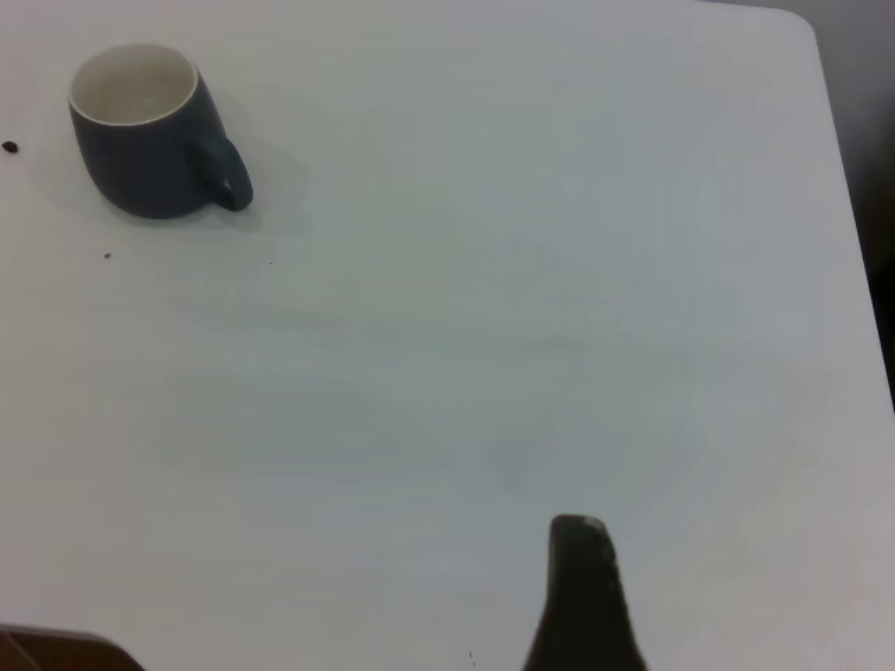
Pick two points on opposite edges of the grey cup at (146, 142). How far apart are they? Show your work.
Real size ≈ 9.3 cm
Edge pixels: (89, 170), (216, 109)
Size in the image = √((216 - 89)² + (170 - 109)²) = 141 px
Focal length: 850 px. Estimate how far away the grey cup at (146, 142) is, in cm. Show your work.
Depth = focal length × real size / size in the image = 850 × 9.3 / 141 = 56.1 cm
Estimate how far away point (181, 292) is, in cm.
56.9
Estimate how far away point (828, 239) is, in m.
0.61
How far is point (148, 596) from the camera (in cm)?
46.5
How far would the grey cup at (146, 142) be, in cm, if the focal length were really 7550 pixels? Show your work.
Depth = focal length × real size / size in the image = 7550 × 9.3 / 141 = 498.0 cm
